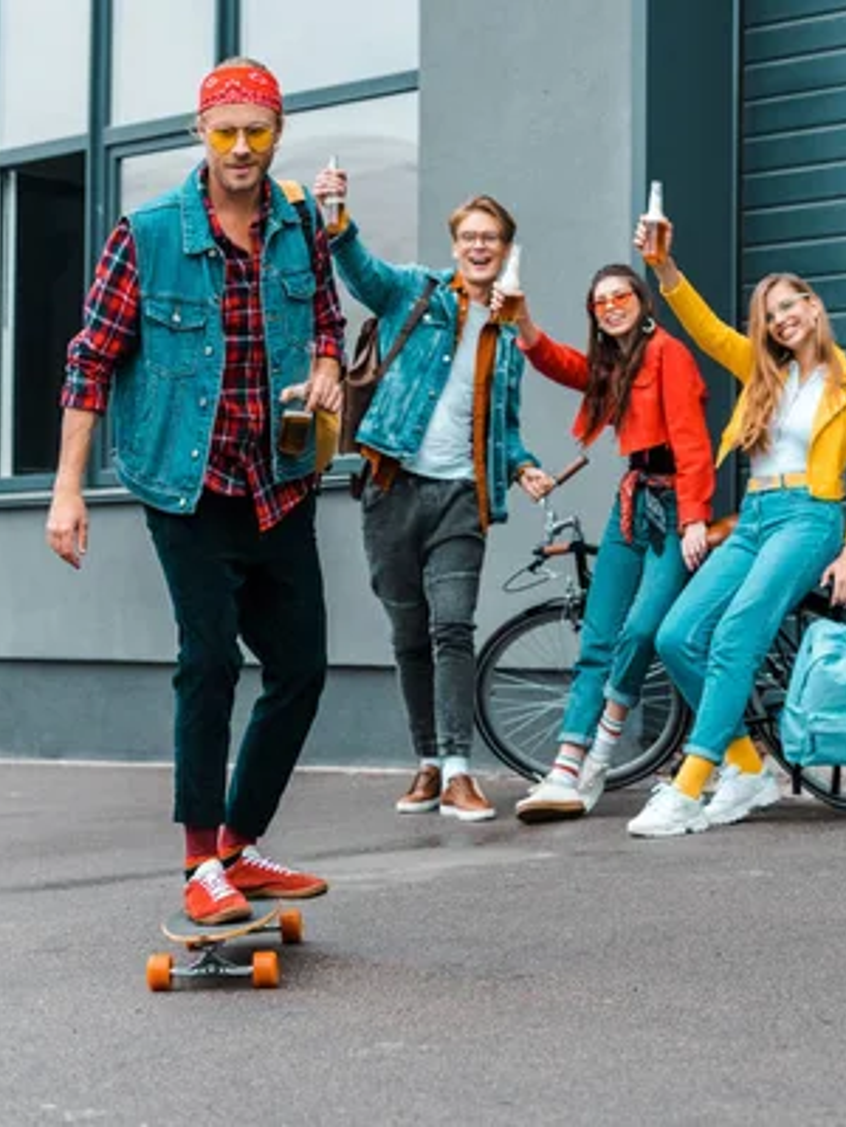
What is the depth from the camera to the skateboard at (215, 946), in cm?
543.4
